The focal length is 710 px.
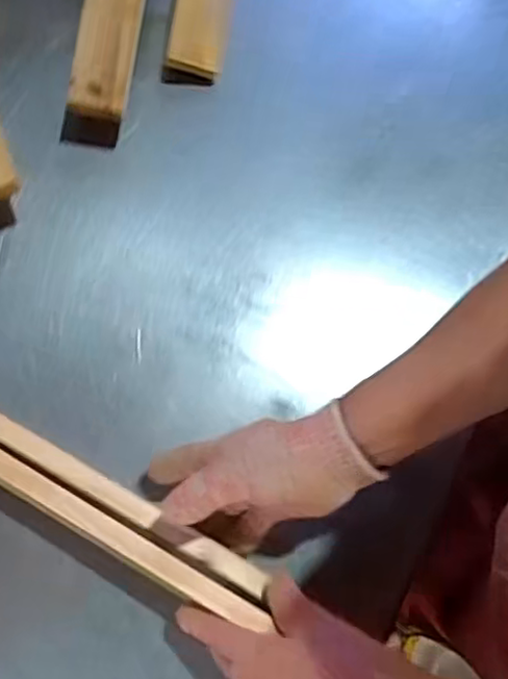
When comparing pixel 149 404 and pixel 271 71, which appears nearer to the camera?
pixel 149 404

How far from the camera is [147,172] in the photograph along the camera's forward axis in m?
0.69

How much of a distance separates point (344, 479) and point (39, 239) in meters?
0.37

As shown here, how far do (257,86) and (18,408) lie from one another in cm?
38.9

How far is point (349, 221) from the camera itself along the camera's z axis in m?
0.69

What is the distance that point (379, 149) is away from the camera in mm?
723

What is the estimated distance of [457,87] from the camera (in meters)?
0.75

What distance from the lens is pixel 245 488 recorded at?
475mm

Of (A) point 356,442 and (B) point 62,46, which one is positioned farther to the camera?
(B) point 62,46

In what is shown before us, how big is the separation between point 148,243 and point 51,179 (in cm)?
10.8

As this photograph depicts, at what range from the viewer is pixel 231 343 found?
642mm

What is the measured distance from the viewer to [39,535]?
1.892 feet

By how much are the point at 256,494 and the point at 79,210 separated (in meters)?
0.34

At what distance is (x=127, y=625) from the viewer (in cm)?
56.2

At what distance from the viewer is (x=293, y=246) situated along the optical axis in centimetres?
67.3

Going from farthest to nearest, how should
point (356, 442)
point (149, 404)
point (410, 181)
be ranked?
point (410, 181), point (149, 404), point (356, 442)

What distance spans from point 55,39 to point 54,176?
0.15 metres

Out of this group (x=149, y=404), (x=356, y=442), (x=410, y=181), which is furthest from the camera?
(x=410, y=181)

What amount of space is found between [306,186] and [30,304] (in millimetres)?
284

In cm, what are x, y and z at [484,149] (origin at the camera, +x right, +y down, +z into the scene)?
(22.2, -18.2, 72.6)

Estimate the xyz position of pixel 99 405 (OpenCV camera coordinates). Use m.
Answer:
(-0.141, 0.061, 0.631)

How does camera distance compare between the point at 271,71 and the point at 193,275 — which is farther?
the point at 271,71

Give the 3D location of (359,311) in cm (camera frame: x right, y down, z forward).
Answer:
(9.4, -2.3, 65.2)
